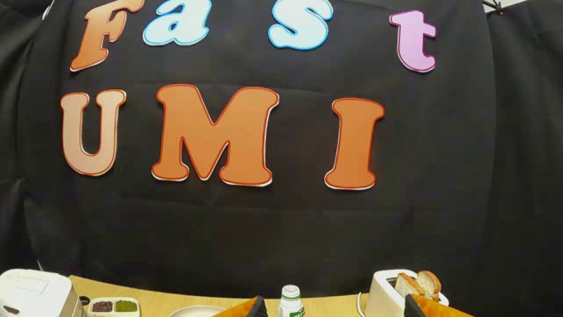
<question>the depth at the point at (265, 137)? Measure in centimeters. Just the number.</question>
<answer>81.5</answer>
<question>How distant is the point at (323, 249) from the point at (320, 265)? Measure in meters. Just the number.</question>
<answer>0.071</answer>
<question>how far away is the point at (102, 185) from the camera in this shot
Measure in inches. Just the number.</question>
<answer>31.1</answer>
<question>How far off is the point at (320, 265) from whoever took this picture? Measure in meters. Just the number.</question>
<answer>0.859</answer>
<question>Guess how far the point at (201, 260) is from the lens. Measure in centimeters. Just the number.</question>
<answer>82.9</answer>
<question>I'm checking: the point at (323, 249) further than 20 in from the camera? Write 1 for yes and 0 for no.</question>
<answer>1</answer>
